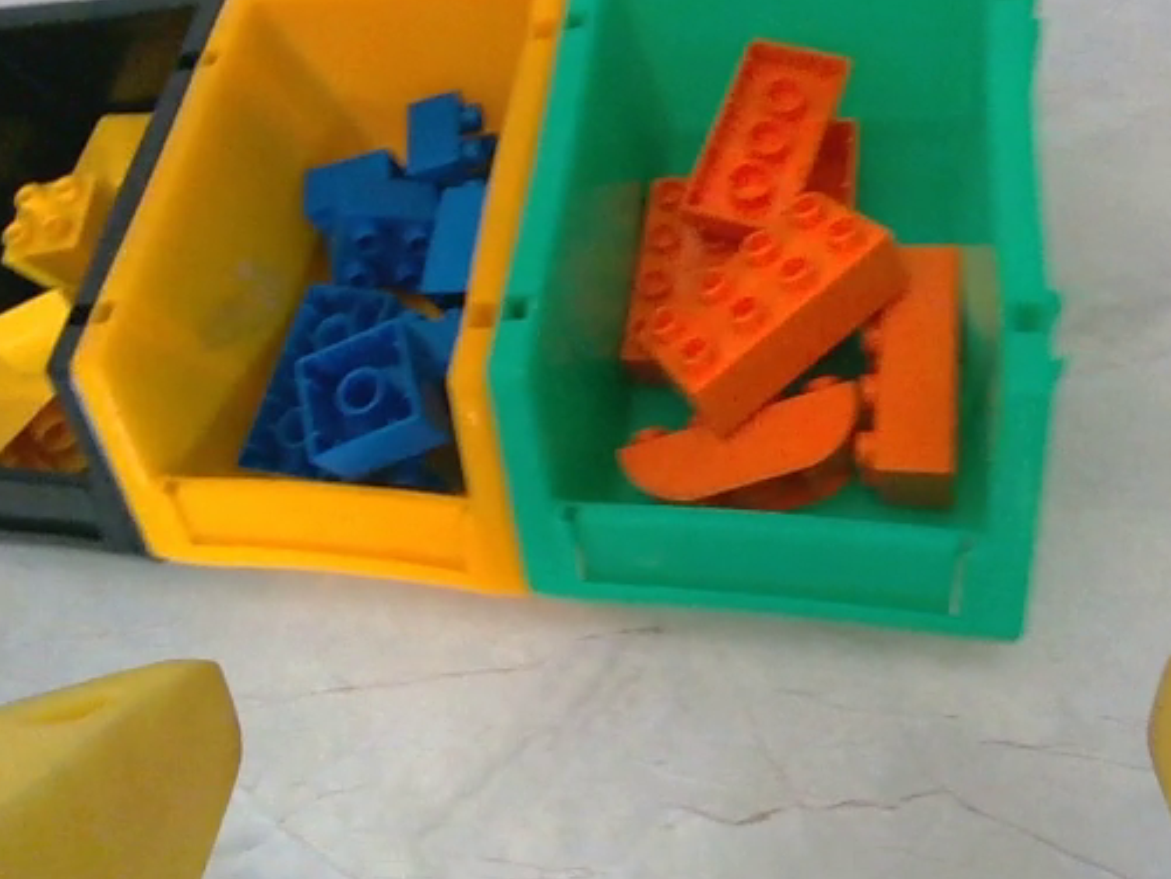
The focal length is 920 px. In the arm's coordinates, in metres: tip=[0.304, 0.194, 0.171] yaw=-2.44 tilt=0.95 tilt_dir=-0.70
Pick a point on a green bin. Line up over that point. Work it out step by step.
Green bin: pixel (781, 576)
Where the gripper would land: (837, 776)
Error right in the picture ≈ -0.006 m
Error up in the picture ≈ 0.042 m
Picture right, in the arm's axes = (cos(yaw), sin(yaw)) = (cos(-2.44), sin(-2.44)) = (-0.764, -0.645)
Picture up, in the arm's axes = (-sin(yaw), cos(yaw)) = (0.645, -0.764)
Move = error right × picture right + error up × picture up = -0.006 × (-0.764, -0.645) + 0.042 × (0.645, -0.764) = (0.032, -0.028) m
New position = tip + move = (0.304, 0.194) + (0.032, -0.028) = (0.336, 0.166) m
Distance to move = √(0.032² + (-0.028)²) = 0.043 m
Lined up before moving (within 0.02 m)? 0.043 ≥ 0.02, so no
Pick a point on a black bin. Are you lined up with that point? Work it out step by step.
Black bin: pixel (33, 75)
Where the gripper would land: (837, 776)
Error right in the picture ≈ -0.274 m
Error up in the picture ≈ 0.240 m
Picture right, in the arm's axes = (cos(yaw), sin(yaw)) = (cos(-2.44), sin(-2.44)) = (-0.764, -0.645)
Picture up, in the arm's axes = (-sin(yaw), cos(yaw)) = (0.645, -0.764)
Move = error right × picture right + error up × picture up = -0.274 × (-0.764, -0.645) + 0.240 × (0.645, -0.764) = (0.364, -0.007) m
New position = tip + move = (0.304, 0.194) + (0.364, -0.007) = (0.668, 0.187) m
Distance to move = √(0.364² + (-0.007)²) = 0.364 m
Lined up (within 0.02 m)? 0.364 ≥ 0.02, so no
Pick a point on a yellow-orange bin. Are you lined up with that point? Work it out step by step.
Yellow-orange bin: pixel (293, 522)
Where the gripper would land: (837, 776)
Error right in the picture ≈ -0.139 m
Error up in the picture ≈ 0.064 m
Picture right, in the arm's axes = (cos(yaw), sin(yaw)) = (cos(-2.44), sin(-2.44)) = (-0.764, -0.645)
Picture up, in the arm's axes = (-sin(yaw), cos(yaw)) = (0.645, -0.764)
Move = error right × picture right + error up × picture up = -0.139 × (-0.764, -0.645) + 0.064 × (0.645, -0.764) = (0.147, 0.041) m
New position = tip + move = (0.304, 0.194) + (0.147, 0.041) = (0.451, 0.235) m
Distance to move = √(0.147² + 0.041²) = 0.153 m
Lined up (within 0.02 m)? 0.153 ≥ 0.02, so no
